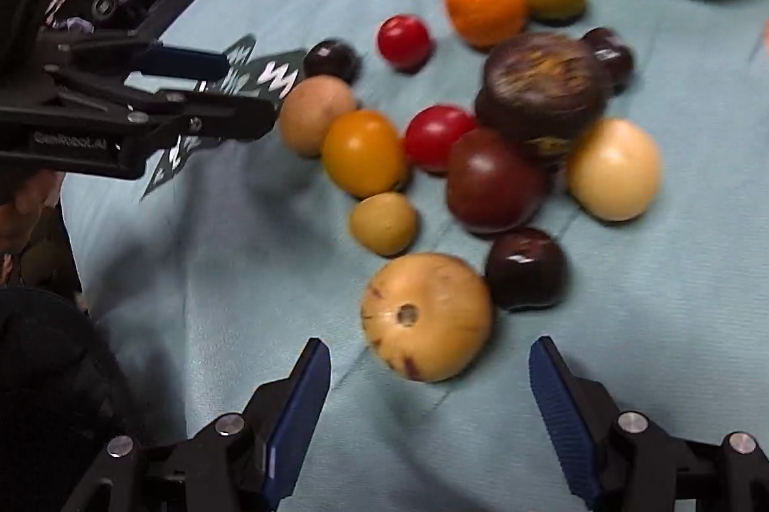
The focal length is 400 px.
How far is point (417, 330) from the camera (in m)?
0.126
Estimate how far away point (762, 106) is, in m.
0.141
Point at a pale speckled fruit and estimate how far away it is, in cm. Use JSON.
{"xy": [428, 316], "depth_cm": 12.6}
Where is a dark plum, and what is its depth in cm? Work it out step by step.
Pixel: (525, 267)
Edges: (483, 272), (567, 264)
Apparent span = √((567 - 483)² + (272 - 264)²) = 84 px
Real span ≈ 2.9 cm
Depth = focal length · real span / apparent span = 400 · 2.9 / 84 = 13.8 cm
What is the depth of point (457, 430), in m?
0.136
